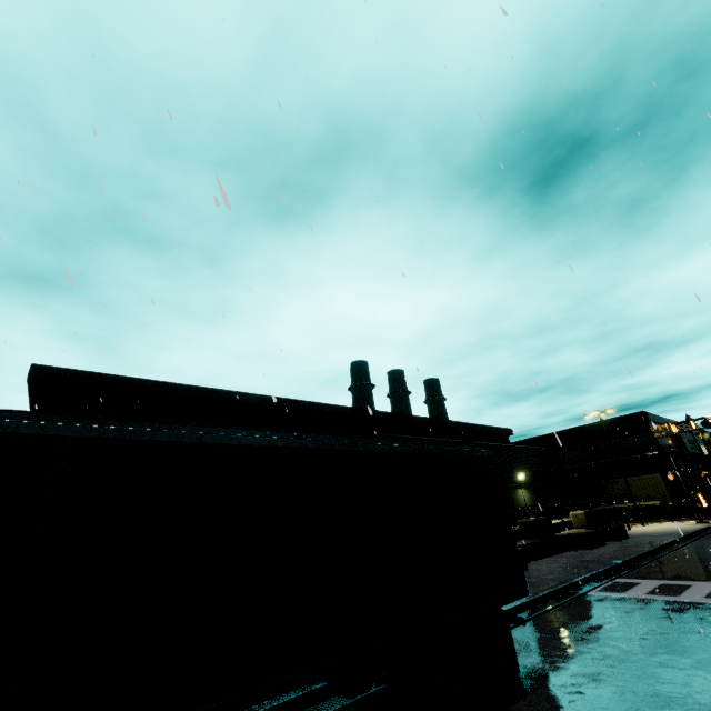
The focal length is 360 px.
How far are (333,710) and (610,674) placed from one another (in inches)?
189

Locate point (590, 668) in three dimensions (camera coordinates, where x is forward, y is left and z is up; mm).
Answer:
(6477, -4281, -5697)

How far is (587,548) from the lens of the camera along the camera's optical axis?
63.8 feet

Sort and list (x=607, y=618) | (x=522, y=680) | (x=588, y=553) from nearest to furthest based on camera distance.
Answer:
1. (x=522, y=680)
2. (x=607, y=618)
3. (x=588, y=553)

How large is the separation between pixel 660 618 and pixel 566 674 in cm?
441

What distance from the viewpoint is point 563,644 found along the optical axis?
25.1 feet

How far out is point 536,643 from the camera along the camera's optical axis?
7879 mm

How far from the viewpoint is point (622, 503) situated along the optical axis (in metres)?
36.3

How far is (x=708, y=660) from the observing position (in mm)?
6305

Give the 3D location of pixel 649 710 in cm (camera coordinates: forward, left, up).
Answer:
(504, -416, -503)

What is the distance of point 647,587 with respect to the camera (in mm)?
11633

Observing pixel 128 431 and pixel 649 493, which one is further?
pixel 649 493

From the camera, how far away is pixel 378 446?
6.02 meters

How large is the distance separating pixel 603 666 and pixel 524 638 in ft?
6.79

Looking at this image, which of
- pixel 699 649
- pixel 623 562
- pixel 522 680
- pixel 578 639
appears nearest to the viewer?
pixel 522 680

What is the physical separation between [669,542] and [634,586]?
10.5m

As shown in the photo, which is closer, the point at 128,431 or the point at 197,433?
the point at 128,431

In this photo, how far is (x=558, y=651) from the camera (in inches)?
289

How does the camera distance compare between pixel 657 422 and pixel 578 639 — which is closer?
pixel 578 639

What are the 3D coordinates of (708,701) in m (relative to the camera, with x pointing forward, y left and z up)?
(5.10, -5.06, -4.96)

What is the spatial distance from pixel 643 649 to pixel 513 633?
2.63 metres

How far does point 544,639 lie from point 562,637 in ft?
1.38

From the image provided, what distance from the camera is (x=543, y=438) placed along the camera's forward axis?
48.0 m
